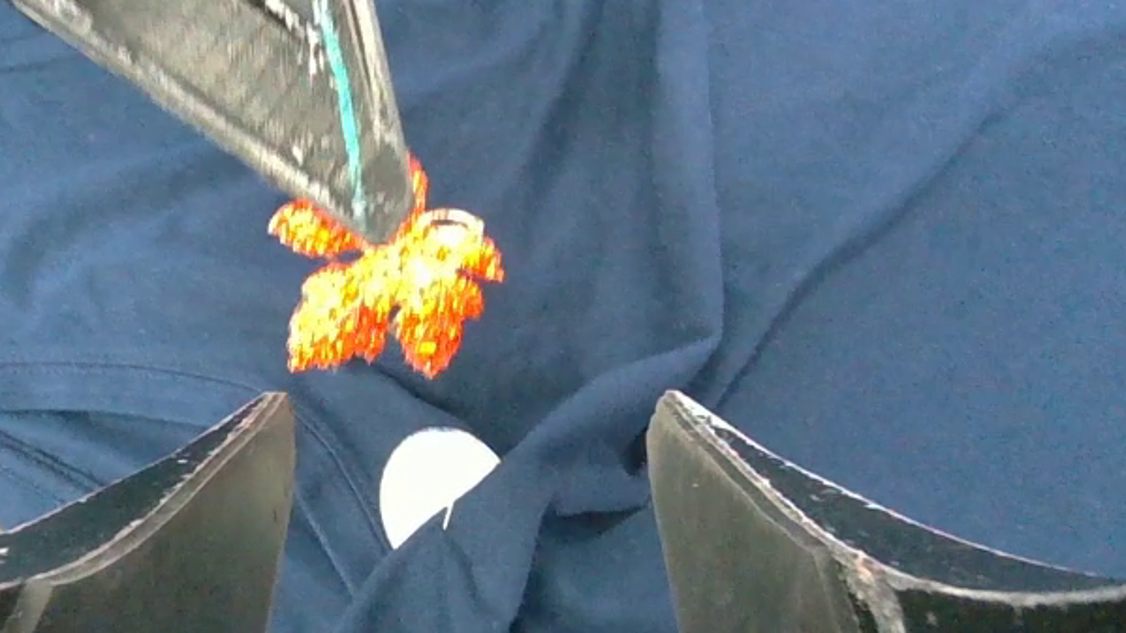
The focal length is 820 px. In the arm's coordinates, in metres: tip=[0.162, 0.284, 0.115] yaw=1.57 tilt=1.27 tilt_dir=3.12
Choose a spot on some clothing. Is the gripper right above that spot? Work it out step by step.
Clothing: at (839, 111)
Where the gripper would land: (456, 467)
Offset right in the picture ≈ 0.144 m
Offset up in the picture ≈ 0.143 m
Picture right, in the arm's axes = (cos(yaw), sin(yaw)) = (cos(1.57), sin(1.57)) = (0.001, 1.000)
Picture up, in the arm's axes = (-sin(yaw), cos(yaw)) = (-1.000, 0.001)
Move = offset right · picture right + offset up · picture up = 0.144 · (0.001, 1.000) + 0.143 · (-1.000, 0.001) = (-0.143, 0.144) m
Goal = tip + move = (0.162, 0.284) + (-0.143, 0.144) = (0.019, 0.428) m
Distance to move = √((-0.143)² + 0.144²) = 0.203 m
Lined up (within 0.02 m)? 0.203 ≥ 0.02, so no
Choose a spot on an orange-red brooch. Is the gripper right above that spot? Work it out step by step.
Orange-red brooch: at (403, 290)
Where the gripper would land: (456, 467)
Offset right in the picture ≈ -0.013 m
Offset up in the picture ≈ 0.023 m
Picture right, in the arm's axes = (cos(yaw), sin(yaw)) = (cos(1.57), sin(1.57)) = (0.001, 1.000)
Picture up, in the arm's axes = (-sin(yaw), cos(yaw)) = (-1.000, 0.001)
Move = offset right · picture right + offset up · picture up = -0.013 · (0.001, 1.000) + 0.023 · (-1.000, 0.001) = (-0.023, -0.013) m
Goal = tip + move = (0.162, 0.284) + (-0.023, -0.013) = (0.139, 0.271) m
Distance to move = √((-0.023)² + (-0.013)²) = 0.026 m
Lined up (within 0.02 m)? 0.026 ≥ 0.02, so no
